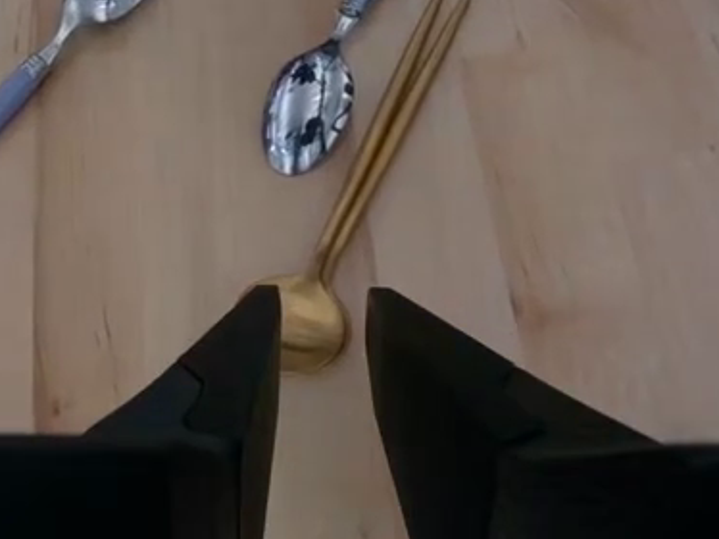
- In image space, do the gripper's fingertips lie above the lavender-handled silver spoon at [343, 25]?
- Nope.
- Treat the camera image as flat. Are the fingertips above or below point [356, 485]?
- Above.
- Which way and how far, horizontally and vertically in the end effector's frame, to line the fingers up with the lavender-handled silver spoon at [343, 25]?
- Right: 1.8cm, up: 4.0cm.
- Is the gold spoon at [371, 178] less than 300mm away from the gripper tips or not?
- Yep.
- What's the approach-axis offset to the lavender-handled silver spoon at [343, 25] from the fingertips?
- Around 18.1cm.
